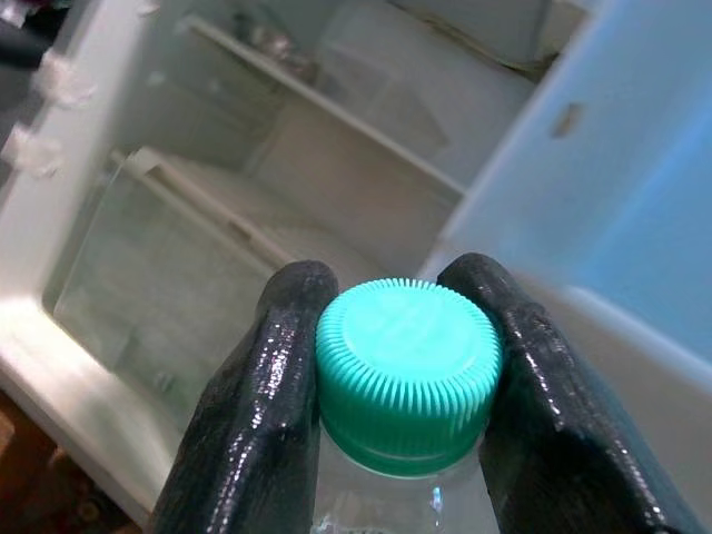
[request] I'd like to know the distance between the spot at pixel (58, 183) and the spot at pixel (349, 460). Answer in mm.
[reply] 514 mm
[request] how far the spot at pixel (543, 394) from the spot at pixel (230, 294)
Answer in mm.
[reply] 438 mm
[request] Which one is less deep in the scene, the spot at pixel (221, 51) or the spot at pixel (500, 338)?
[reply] the spot at pixel (500, 338)
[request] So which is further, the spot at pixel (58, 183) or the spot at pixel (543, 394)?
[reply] the spot at pixel (58, 183)
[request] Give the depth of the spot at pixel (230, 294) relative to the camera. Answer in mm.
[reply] 469 mm
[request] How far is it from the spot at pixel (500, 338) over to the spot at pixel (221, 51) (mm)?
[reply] 564 mm
